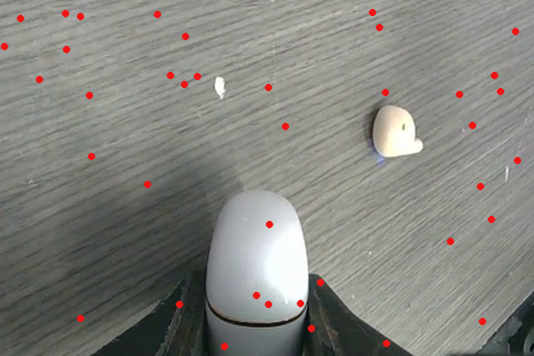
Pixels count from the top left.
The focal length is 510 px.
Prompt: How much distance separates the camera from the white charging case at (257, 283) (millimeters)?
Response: 107

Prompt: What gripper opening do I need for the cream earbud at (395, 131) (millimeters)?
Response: 16

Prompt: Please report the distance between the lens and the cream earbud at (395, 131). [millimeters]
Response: 181

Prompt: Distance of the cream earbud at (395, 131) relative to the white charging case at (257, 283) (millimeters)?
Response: 99

